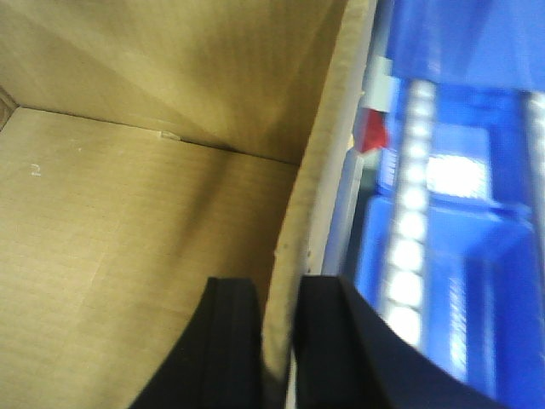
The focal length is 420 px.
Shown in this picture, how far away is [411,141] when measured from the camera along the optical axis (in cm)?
49.7

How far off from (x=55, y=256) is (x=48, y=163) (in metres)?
0.09

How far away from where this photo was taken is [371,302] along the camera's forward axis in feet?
1.26

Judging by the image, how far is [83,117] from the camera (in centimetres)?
36.4

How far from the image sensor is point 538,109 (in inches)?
19.88

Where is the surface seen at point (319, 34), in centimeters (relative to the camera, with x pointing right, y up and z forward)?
(2.4, 7.7, 20.8)

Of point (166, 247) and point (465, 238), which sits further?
point (465, 238)

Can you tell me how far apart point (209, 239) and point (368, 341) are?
0.23 metres

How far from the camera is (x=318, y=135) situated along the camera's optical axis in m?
0.11

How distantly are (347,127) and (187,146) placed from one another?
0.22 m

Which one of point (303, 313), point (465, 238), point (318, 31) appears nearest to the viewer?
point (303, 313)

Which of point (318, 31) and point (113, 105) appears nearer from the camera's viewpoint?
point (318, 31)

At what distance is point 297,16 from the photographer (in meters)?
0.20

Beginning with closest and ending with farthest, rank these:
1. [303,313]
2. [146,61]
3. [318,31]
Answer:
1. [303,313]
2. [318,31]
3. [146,61]

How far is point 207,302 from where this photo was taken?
9.7 centimetres

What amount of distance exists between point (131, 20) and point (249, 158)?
0.419 feet

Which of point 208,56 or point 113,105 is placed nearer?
point 208,56

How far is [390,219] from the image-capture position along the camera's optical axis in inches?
17.17

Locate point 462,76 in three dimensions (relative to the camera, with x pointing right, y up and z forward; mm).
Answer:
(232, 139, 514)

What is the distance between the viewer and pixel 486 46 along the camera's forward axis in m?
0.46

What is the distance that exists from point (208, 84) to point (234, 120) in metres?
0.03

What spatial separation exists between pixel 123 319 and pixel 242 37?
0.19m

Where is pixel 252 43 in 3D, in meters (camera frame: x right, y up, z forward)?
(-0.010, 0.080, 0.229)
